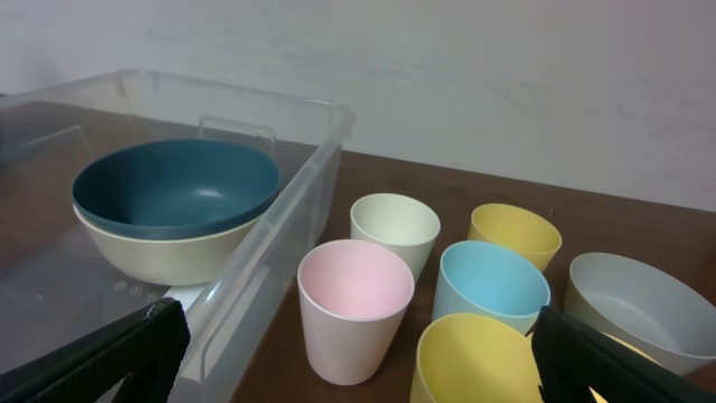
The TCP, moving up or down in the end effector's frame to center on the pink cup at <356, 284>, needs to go 4.2 inches down.
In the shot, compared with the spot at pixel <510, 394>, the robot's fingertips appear higher.
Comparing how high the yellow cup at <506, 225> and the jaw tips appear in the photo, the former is higher.
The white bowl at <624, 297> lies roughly 15.4 inches from the fingertips.
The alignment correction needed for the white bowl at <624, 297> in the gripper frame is 10.8 inches right and 6.7 inches down.
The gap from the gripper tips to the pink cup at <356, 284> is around 7.5 inches.
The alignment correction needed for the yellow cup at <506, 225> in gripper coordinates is 5.7 inches right and 3.8 inches down.
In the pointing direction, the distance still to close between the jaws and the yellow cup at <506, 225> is 9.4 inches.
